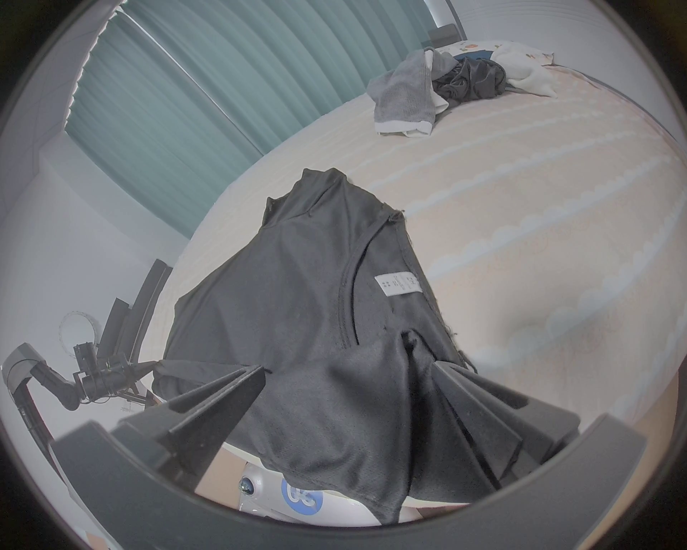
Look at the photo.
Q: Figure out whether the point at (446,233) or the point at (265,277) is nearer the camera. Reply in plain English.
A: The point at (446,233) is closer.
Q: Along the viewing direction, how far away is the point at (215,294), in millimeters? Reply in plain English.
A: Roughly 305 millimeters from the viewpoint.
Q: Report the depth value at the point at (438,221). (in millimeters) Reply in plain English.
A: It's about 157 millimeters away.
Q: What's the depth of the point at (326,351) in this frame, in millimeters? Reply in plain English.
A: The camera is 142 millimeters from the point at (326,351).
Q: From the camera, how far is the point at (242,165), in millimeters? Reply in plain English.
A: 1426 millimeters, roughly.
